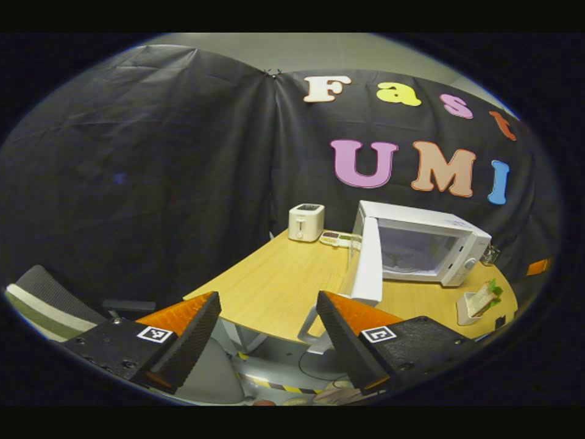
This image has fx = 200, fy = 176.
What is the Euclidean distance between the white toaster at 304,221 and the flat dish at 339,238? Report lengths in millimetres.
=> 203 millimetres.
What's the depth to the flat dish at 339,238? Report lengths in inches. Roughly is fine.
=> 35 inches.
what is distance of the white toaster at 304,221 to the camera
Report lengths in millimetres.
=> 801 millimetres.
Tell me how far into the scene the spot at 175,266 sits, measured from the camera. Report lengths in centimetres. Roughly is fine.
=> 68 centimetres.
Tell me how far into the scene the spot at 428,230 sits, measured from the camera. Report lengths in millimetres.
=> 461 millimetres.
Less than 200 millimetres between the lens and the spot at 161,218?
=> No.
